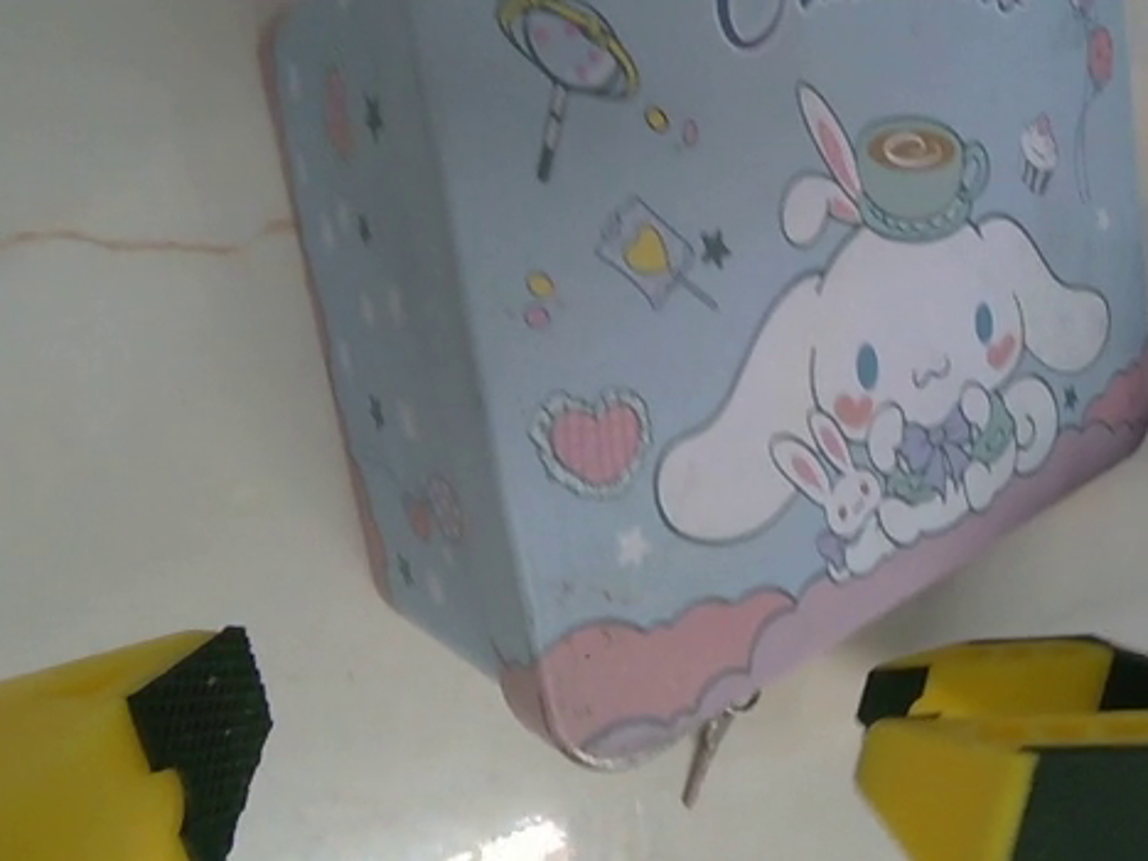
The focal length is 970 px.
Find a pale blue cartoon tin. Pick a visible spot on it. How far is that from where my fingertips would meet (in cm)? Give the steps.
Where the fingertips would meet: pixel (735, 678), depth ~ 9.4 cm
Pale blue cartoon tin: pixel (719, 222), depth ~ 14.6 cm
Forward = object depth - fingertip depth = 14.6 - 9.4 = 5.2 cm
Right of the fingertips ~ -0.2 cm
Down from the fingertips ~ -4.9 cm
Distance = sqrt(forward**2 + right**2 + down**2) = sqrt(5.2**2 + (-0.2)**2 + (-4.9)**2) = 7.1 cm
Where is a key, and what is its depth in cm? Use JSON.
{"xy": [706, 758], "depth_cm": 24.5}
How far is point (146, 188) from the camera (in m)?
0.17
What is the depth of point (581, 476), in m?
0.13
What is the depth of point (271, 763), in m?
0.18
